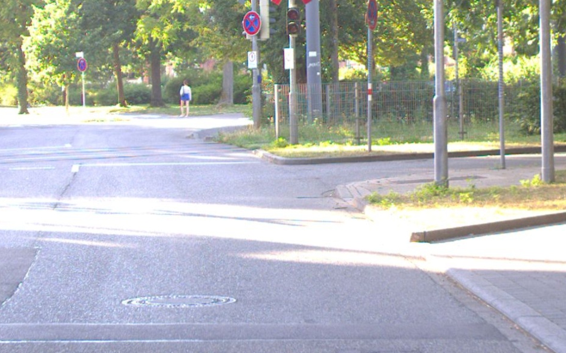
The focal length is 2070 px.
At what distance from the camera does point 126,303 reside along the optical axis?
14174 mm

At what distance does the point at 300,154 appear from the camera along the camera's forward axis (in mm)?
37193

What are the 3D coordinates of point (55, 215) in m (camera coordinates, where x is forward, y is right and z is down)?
(23.94, -2.63, 0.44)

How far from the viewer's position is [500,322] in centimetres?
1319

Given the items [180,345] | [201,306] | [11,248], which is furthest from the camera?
[11,248]

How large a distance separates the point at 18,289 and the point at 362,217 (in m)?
8.06

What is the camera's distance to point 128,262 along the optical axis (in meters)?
17.5

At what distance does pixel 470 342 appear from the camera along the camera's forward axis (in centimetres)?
1207

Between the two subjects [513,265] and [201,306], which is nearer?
[201,306]

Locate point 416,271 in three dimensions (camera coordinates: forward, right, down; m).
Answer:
(16.59, 1.06, 0.75)

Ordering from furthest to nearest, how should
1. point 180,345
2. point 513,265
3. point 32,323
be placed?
point 513,265 > point 32,323 > point 180,345

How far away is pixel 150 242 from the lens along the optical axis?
773 inches

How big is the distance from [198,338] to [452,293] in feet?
10.9

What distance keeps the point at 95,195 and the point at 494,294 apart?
13993 mm

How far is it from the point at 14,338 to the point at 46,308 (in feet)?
4.74

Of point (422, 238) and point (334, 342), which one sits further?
point (422, 238)

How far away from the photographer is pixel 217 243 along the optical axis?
1942 centimetres

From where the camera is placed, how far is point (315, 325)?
506 inches

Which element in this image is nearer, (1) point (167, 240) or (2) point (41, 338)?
(2) point (41, 338)

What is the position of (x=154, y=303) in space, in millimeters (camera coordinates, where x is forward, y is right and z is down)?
(14157, -875, 861)

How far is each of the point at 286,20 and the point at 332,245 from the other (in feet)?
105

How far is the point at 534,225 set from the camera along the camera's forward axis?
19883 millimetres

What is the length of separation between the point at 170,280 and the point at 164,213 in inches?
312
